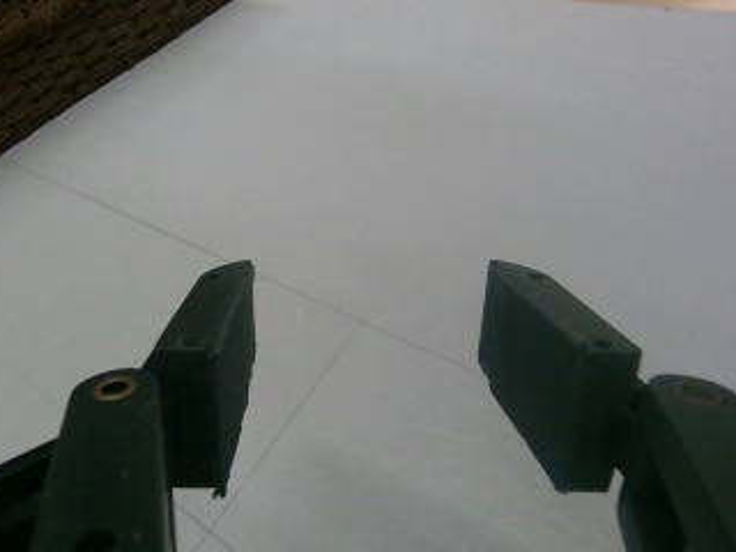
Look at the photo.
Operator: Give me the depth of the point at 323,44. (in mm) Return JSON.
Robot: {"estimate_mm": 358}
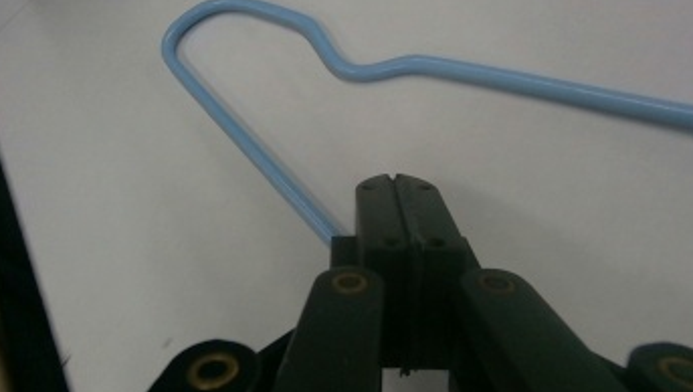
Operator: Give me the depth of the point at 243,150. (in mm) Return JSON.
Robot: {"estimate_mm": 133}
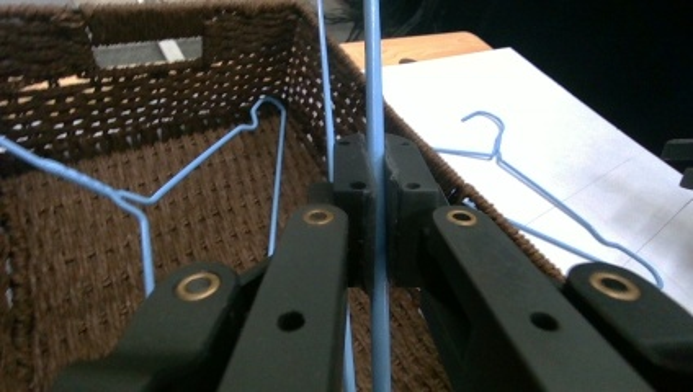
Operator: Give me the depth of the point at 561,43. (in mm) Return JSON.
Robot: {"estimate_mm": 1185}
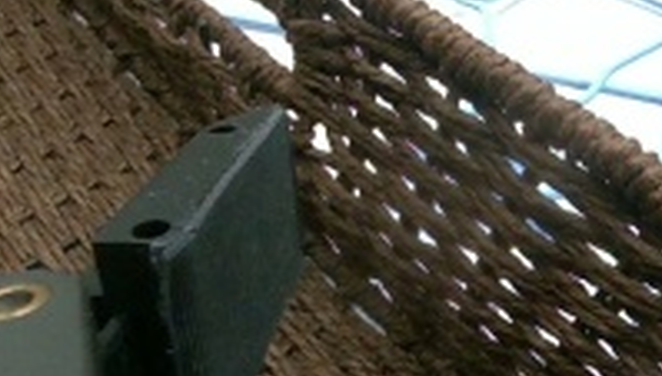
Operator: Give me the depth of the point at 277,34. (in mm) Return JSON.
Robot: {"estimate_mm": 350}
